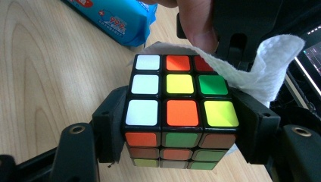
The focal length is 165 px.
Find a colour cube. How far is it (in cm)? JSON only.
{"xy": [178, 110], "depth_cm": 8.5}
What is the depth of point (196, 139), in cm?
8.3
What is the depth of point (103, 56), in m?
0.217
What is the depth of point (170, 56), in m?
0.119
